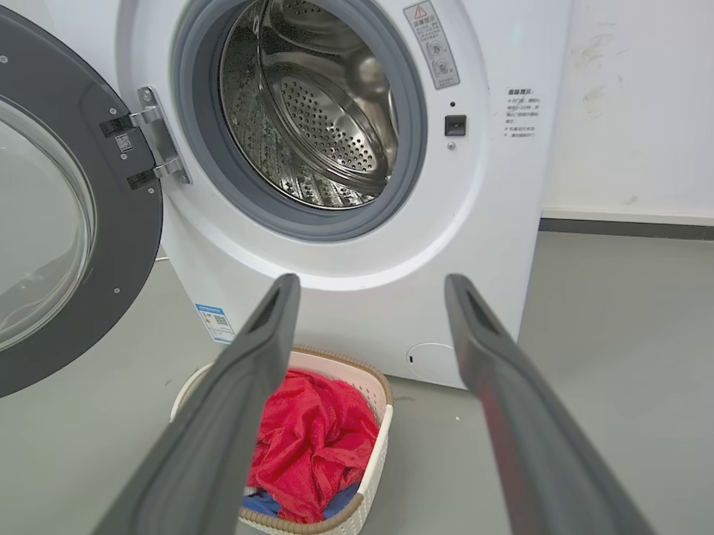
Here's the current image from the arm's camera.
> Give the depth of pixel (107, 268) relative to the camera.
19.9 in
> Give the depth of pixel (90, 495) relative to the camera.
23.6 in
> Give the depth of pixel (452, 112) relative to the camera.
15.0 in
